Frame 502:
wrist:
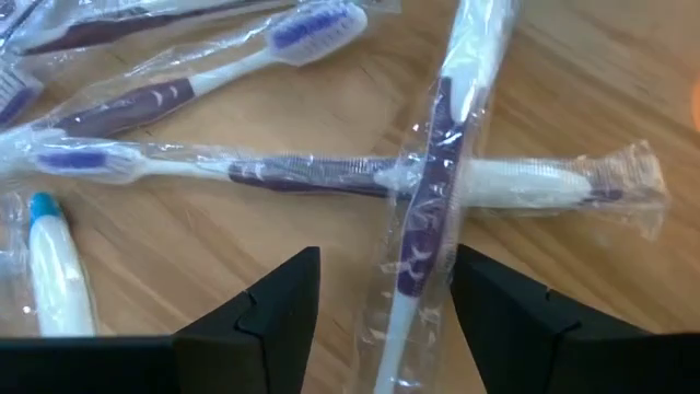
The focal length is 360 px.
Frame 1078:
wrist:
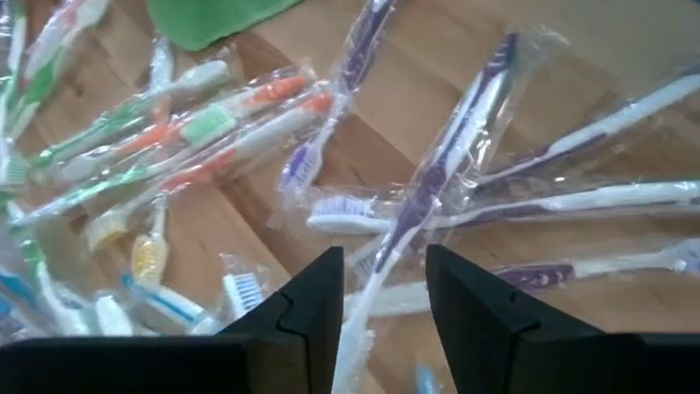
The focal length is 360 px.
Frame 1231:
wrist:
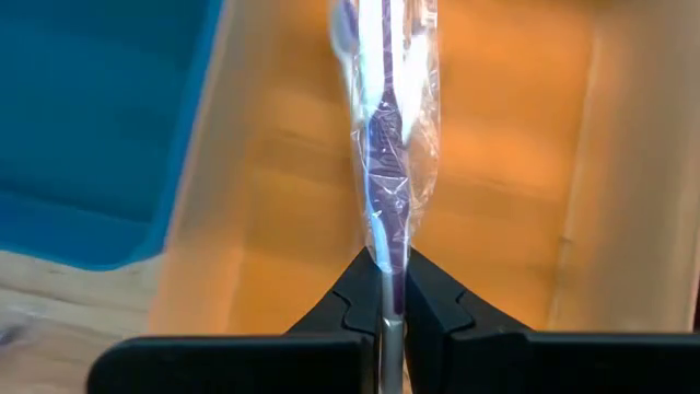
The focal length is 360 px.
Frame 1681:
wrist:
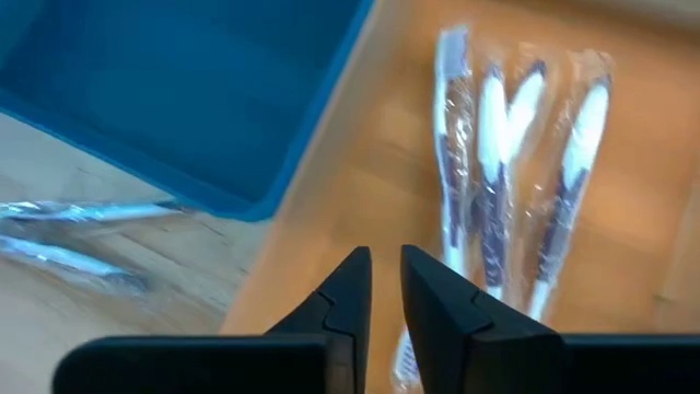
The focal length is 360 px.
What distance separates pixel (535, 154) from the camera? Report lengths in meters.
0.194
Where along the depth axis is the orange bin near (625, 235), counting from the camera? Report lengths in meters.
0.182
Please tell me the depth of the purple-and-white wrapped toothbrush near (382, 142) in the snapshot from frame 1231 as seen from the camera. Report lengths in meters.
0.093
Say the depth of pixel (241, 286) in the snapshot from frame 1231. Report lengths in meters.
0.182
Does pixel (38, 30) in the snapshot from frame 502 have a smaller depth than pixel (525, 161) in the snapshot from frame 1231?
yes
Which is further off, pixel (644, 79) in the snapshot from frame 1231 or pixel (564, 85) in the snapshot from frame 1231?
pixel (564, 85) in the snapshot from frame 1231
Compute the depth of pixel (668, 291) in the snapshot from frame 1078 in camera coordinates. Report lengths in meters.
0.135
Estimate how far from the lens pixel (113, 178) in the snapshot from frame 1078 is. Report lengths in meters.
0.228
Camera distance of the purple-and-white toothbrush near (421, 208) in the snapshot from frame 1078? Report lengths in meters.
0.163
